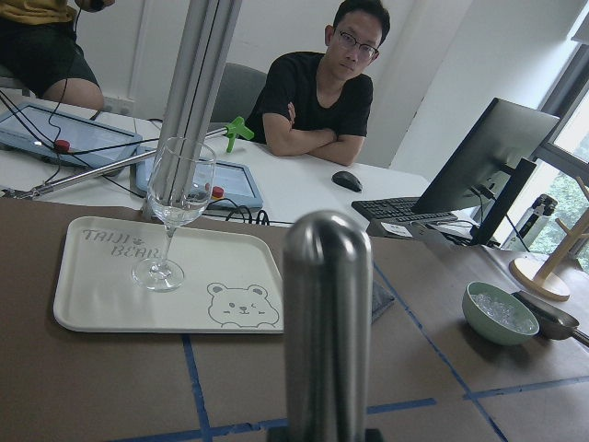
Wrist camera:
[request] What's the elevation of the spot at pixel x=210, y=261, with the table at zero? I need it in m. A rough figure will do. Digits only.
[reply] 0.00
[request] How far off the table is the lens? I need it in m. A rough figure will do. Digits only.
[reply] 0.40
